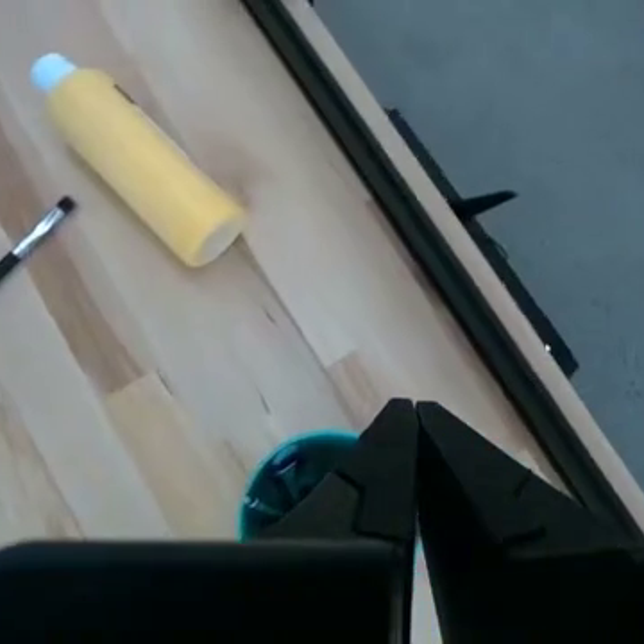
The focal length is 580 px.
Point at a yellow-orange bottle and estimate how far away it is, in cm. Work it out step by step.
Pixel: (174, 197)
Edges: (38, 60), (225, 247)
Size in pixels = sqrt((225 - 38)**2 + (247 - 60)**2) = 264 px
True size ~ 16.8 cm
Distance from the camera = focal length * true size / size in pixels = 580 * 16.8 / 264 = 36.9 cm
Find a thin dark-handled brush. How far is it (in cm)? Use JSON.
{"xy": [67, 204], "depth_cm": 38.1}
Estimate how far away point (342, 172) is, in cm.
42.2
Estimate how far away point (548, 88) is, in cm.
148.7
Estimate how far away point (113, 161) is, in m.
0.36
